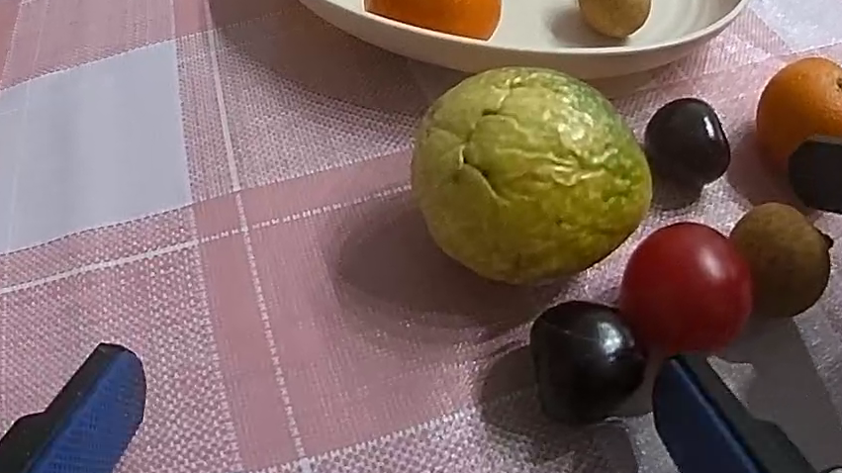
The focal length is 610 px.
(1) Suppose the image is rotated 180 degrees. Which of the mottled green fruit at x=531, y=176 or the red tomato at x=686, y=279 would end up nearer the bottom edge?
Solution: the mottled green fruit
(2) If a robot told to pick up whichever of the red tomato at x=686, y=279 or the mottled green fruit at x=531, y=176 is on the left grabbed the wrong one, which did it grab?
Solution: the red tomato
